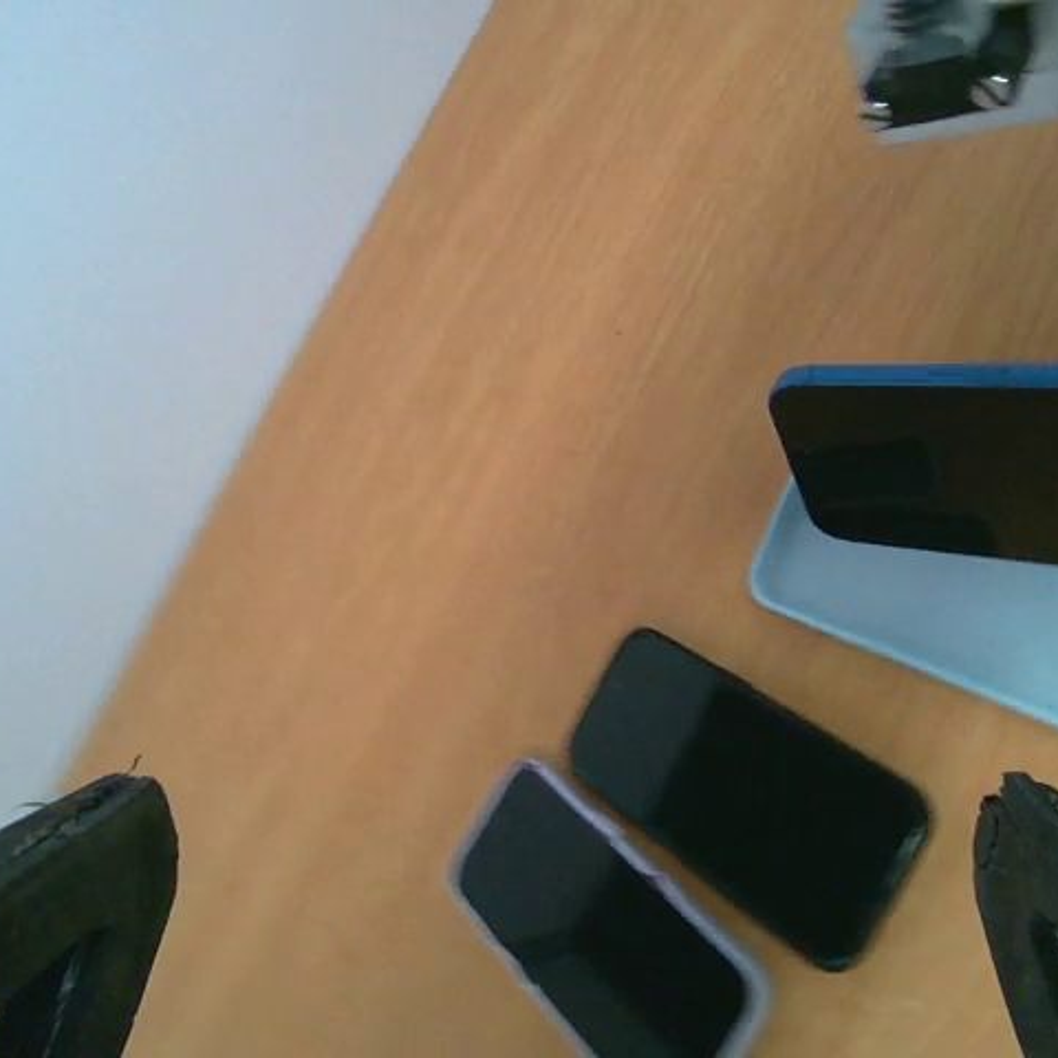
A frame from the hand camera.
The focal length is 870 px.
If this photo were printed and then turned round through a half circle, which side would the black phone be on, left or right?
a. right
b. left
Answer: b
Rotating the image by a half turn, which half holds the black phone, right or left?
a. left
b. right
Answer: a
